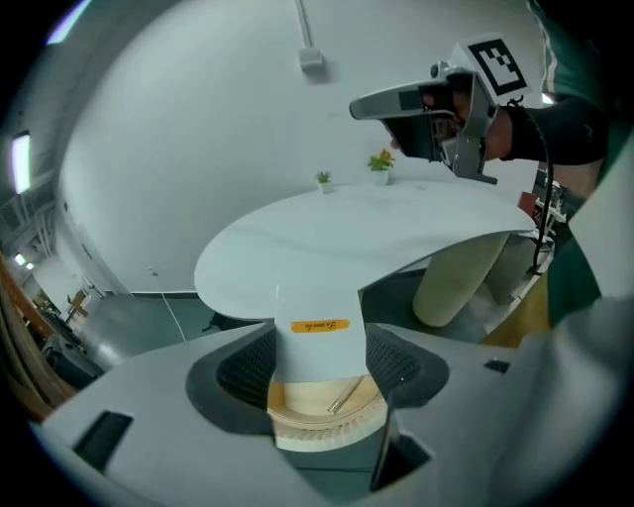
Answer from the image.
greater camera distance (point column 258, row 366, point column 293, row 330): Point column 293, row 330.
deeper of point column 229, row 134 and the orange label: Point column 229, row 134.
